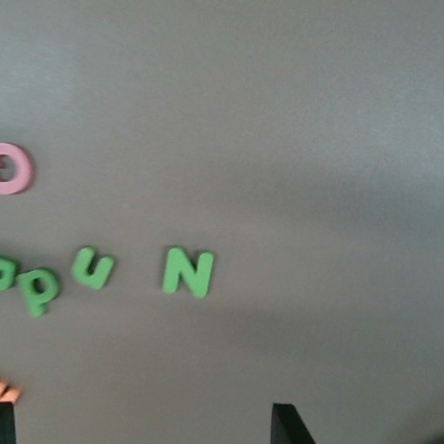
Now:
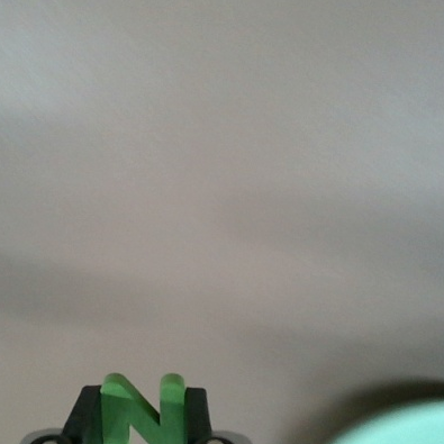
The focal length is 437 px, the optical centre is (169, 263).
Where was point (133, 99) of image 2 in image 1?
[256, 209]
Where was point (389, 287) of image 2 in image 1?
out of view
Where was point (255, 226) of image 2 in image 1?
[357, 307]
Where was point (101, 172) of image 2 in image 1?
[227, 269]
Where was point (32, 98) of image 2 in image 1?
[167, 210]
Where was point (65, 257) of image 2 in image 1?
[192, 340]
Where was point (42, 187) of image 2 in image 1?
[173, 283]
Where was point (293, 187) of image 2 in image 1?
[390, 275]
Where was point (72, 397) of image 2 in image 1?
out of view
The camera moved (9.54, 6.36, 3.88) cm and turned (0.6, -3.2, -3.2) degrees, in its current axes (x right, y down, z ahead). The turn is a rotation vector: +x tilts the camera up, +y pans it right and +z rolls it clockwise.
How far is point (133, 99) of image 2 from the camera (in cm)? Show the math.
In image 1: (256, 209)
Lens distortion: small
Corrected for the turn = (256, 209) rotated by (-0.6, 3.2, 3.2) degrees = (284, 219)
Parallax in x = 284 - 133 = 151 px
Pixels from centre = 284 - 169 = 115 px
Depth = (focal length * move right - pixels from centre * move ahead) / parallax = (437 * 9.54 - 115 * 3.88) / 151 = (4168.98 - 446.2) / 151 = 3722.78 / 151 = 24.7 cm
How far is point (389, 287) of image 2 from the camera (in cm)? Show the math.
In image 1: out of view, so can't triangulate
Depth by eye ≈ 25.8 cm
